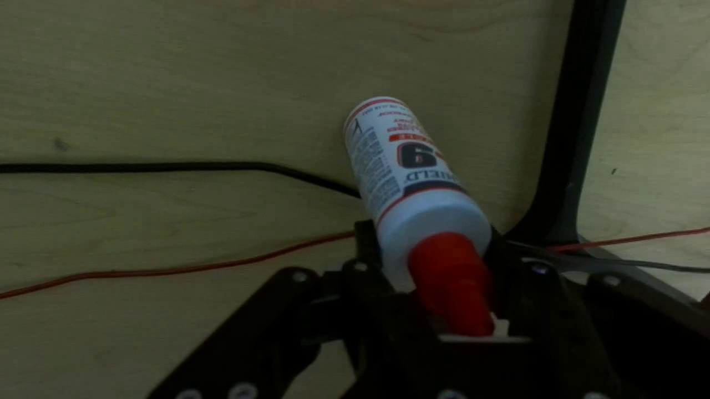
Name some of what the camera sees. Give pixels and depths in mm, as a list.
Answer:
- glue [399, 160]: 168 mm

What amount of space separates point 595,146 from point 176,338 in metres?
0.322

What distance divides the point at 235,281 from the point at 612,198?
28.6cm

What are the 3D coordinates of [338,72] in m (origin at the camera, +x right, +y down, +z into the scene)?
(-0.008, -0.066, 0.208)

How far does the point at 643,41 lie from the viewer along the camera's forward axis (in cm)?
23.8

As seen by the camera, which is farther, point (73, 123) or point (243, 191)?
point (243, 191)

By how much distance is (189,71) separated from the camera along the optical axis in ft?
0.627

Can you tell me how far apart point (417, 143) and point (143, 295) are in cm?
20.1

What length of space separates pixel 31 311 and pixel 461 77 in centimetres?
29.0

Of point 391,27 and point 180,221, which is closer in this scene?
point 391,27

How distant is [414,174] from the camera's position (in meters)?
0.160

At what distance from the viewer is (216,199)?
234mm

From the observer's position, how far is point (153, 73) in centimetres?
18.8

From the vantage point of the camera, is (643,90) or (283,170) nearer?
(283,170)

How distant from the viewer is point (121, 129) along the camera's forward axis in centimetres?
19.9

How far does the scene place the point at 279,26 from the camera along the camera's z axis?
0.189 metres

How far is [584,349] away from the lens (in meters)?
0.084

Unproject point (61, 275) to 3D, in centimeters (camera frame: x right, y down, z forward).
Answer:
(-17.2, 4.4, 23.8)
